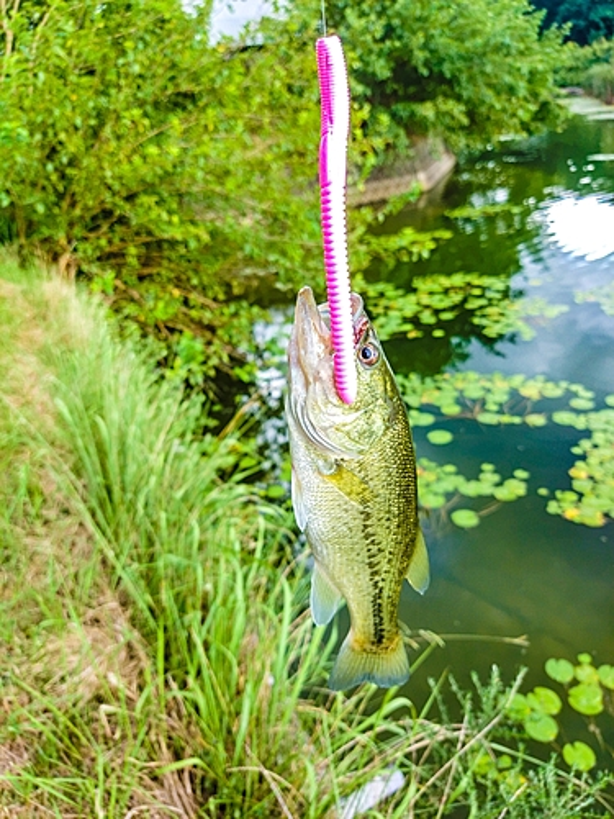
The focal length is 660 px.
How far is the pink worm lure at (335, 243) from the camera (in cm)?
49.2
